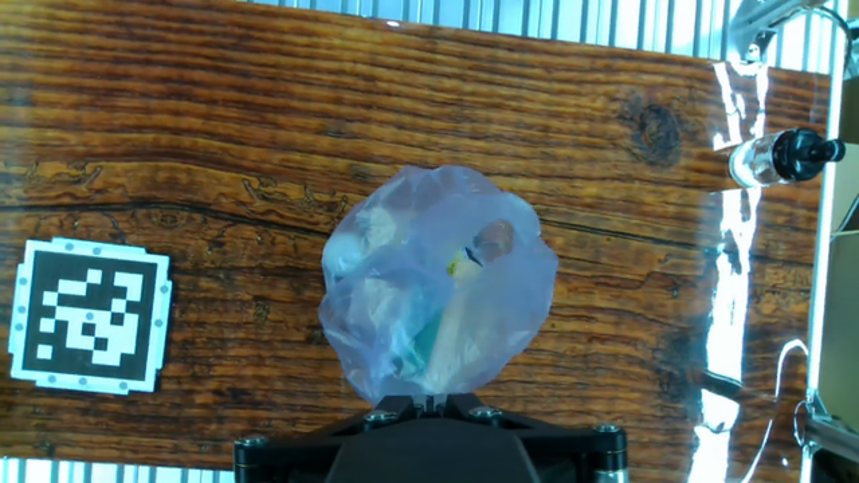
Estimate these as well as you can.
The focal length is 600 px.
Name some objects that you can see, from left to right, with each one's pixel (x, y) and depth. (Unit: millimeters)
black and white marker: [87, 315], 742 mm
clear bottle black cap: [799, 154], 705 mm

